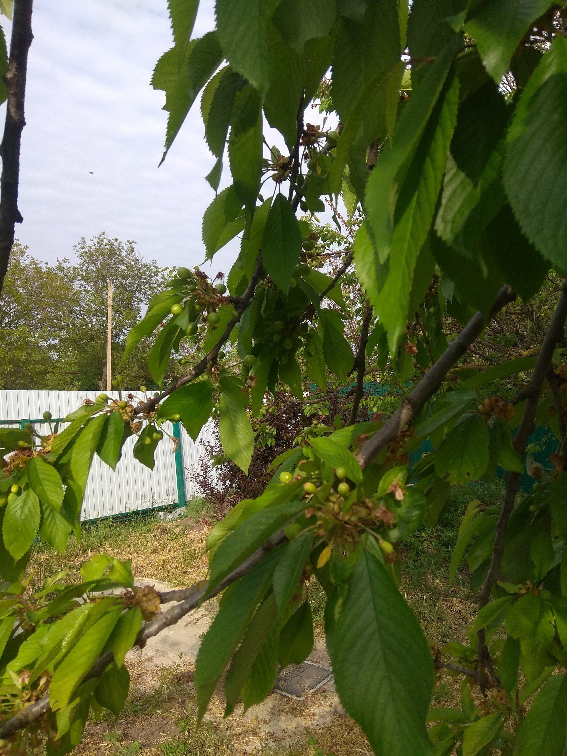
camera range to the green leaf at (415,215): 37.2 centimeters
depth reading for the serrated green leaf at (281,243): 63.7 centimeters
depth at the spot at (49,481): 64.5 centimeters
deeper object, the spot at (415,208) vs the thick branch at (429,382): The thick branch at (429,382)
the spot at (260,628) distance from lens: 45.6 centimeters
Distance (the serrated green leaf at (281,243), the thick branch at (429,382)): 20.5 centimeters
